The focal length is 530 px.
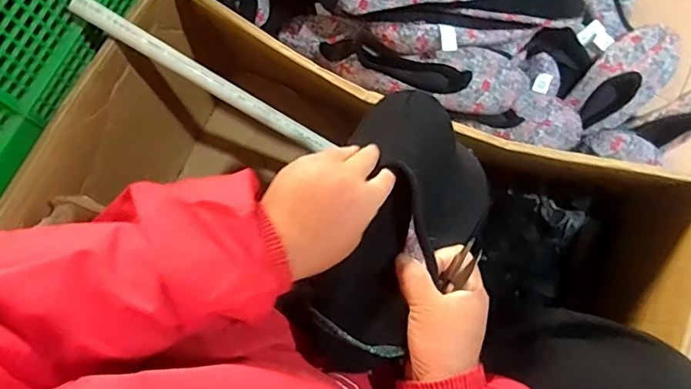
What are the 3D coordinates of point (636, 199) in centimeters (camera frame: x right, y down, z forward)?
(41.9, 0.8, 75.5)

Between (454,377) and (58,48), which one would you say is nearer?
(454,377)

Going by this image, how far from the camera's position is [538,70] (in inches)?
30.67

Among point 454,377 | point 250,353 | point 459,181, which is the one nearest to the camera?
point 454,377

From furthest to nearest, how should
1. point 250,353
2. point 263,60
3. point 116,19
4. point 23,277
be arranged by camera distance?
point 263,60
point 116,19
point 250,353
point 23,277

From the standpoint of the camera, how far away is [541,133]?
0.730 meters

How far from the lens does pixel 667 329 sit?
1.965 ft

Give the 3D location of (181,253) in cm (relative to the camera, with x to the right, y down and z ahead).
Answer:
(-11.4, 4.1, 36.6)

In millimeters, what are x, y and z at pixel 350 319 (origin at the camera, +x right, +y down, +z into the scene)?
(4, 96, 405)

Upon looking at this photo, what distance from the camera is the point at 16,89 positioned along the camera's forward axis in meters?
0.594

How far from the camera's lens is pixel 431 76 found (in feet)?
2.357

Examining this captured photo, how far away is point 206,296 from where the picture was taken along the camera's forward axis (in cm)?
35.8

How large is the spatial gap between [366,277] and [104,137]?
0.453 m

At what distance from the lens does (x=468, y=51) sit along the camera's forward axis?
718mm

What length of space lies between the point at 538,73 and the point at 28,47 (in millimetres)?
666

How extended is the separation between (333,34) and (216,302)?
53.0 centimetres

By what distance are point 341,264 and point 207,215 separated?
0.396ft

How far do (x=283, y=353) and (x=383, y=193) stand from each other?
15.4cm

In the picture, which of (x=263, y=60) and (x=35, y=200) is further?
(x=263, y=60)

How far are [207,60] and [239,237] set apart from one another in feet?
1.863

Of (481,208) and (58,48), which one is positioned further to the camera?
(58,48)

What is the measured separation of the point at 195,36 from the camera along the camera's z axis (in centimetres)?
81.9

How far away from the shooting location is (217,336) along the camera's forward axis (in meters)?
0.416
